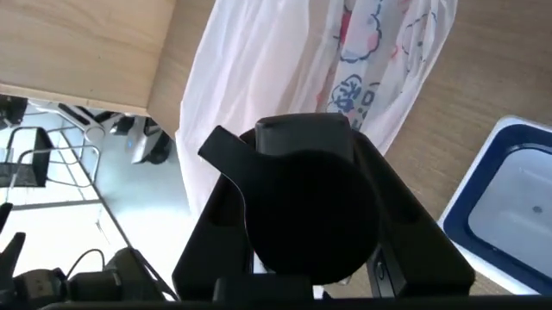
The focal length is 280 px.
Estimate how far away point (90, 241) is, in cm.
240.5
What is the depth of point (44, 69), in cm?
48.1
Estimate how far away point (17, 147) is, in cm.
266.9
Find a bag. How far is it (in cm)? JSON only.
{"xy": [297, 56], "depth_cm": 33.5}
